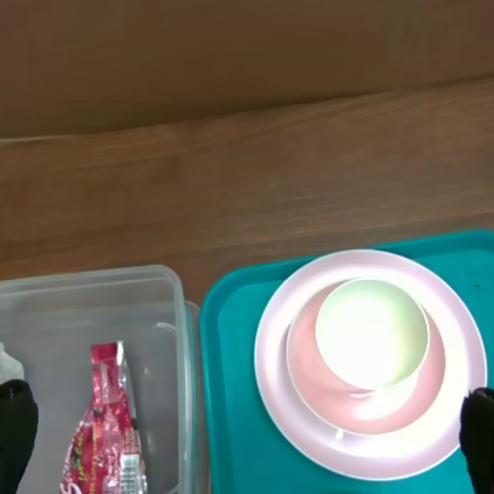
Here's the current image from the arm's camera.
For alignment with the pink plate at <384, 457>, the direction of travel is right.
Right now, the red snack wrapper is 321 mm from the gripper tips.
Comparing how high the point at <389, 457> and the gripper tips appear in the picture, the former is lower.
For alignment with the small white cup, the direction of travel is right.
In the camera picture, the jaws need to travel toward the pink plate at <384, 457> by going down.
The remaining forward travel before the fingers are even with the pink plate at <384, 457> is 166 mm.
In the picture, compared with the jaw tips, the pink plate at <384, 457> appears lower.
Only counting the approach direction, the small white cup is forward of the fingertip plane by 177 mm.
